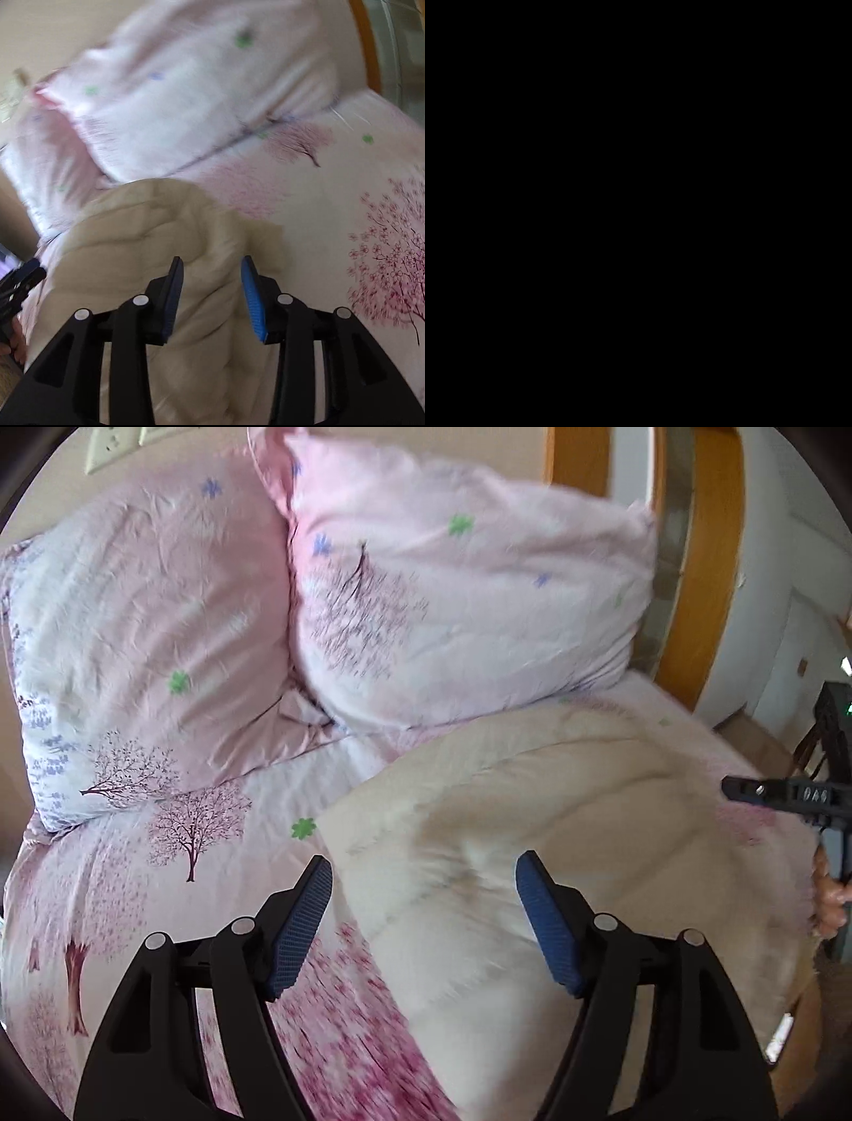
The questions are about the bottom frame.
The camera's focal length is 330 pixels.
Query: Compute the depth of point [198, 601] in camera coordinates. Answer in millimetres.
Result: 221 mm
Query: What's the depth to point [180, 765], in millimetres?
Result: 258 mm
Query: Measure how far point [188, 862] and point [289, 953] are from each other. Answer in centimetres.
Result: 24.2 cm
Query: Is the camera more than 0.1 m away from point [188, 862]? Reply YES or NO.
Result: YES
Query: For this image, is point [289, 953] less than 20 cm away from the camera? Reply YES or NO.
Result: YES
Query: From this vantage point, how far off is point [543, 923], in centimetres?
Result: 8.6 cm
